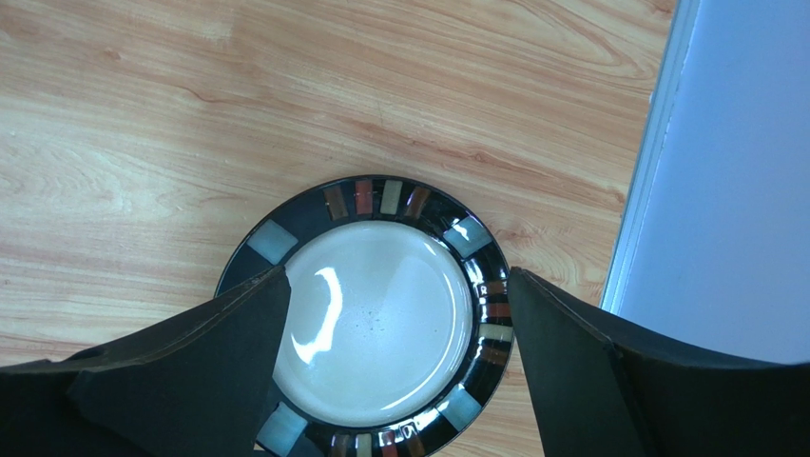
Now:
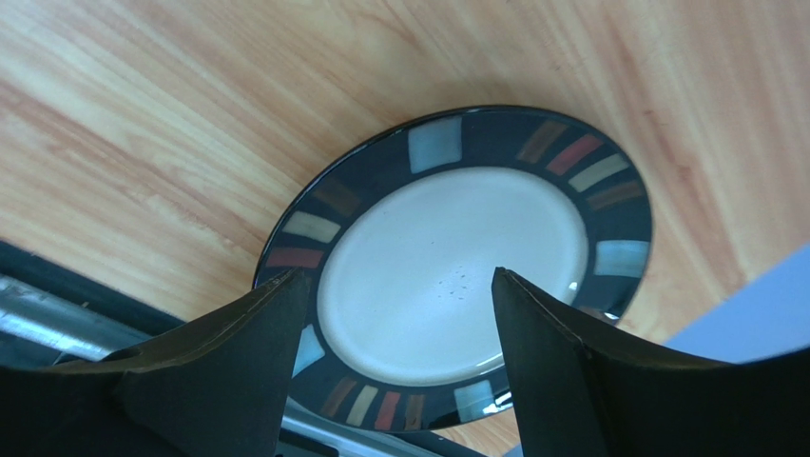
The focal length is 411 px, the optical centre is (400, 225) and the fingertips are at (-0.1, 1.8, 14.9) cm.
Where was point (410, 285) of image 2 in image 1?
[336, 337]
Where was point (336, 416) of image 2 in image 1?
out of view
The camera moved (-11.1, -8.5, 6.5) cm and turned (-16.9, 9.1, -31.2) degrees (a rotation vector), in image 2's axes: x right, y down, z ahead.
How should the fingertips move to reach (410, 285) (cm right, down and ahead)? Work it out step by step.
Match in image 1: (336, 337)
Lens distortion: small
With the camera's turn undone = (336, 337) rotated by (16.9, -9.1, 31.2) degrees = (254, 153)
Parallax in x = 254 − 410 = -156 px
Pixels from centre = 254 − 400 = -146 px
Depth = (focal length × move right − pixels from centre × move ahead) ÷ parallax = (411 × (-11.1) − (-146) × 6.5) ÷ (-156) = (-4562.1 − (-949)) ÷ (-156) = -3613.1 ÷ (-156) = 23.2 cm
Right of the camera = (x − centre x) × depth ÷ focal length = (410 − 400) × 23.2 ÷ 411 = 0.6 cm
Down from the camera = (y − centre y) × depth ÷ focal length = (285 − 225) × 23.2 ÷ 411 = 3.4 cm
Offset = (right, down, depth) − fingertips = (0.6, 3.4, 23.2) − (-0.1, 1.8, 14.9) = (0.7, 1.6, 8.3) cm
If I closed now, would that point be between the fingertips? no
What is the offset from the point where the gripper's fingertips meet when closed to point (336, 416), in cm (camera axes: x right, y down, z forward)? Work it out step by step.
Match in image 1: out of view, so can't triangulate
Estimated depth ≈ 25.3 cm
Right of the camera = (x − centre x) × depth ÷ focal length = (336 − 400) × 25.3 ÷ 411 = -3.9 cm
Down from the camera = (y − centre y) × depth ÷ focal length = (416 − 225) × 25.3 ÷ 411 = 11.8 cm
Offset = (right, down, depth) − fingertips = (-3.9, 11.8, 25.3) − (-0.1, 1.8, 14.9) = (-3.8, 10.0, 10.4) cm
If I closed now, would that point be between the fingertips? no
